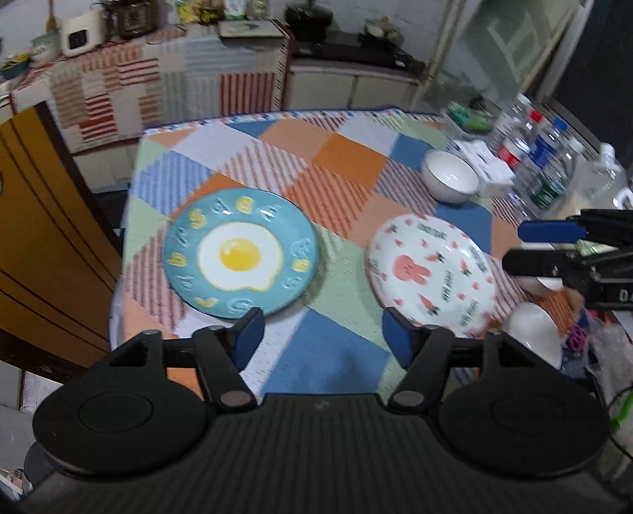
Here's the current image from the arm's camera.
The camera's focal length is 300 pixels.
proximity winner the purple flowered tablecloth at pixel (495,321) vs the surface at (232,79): Not in the image
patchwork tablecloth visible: True
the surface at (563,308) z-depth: 416 millimeters
